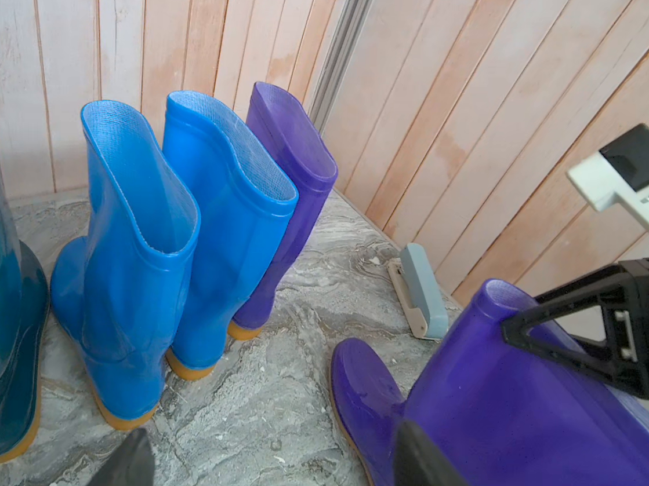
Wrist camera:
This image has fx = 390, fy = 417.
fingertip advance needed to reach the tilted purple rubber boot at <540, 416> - 0.120 metres
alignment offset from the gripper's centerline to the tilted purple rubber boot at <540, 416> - 0.184 metres right / 0.148 metres down
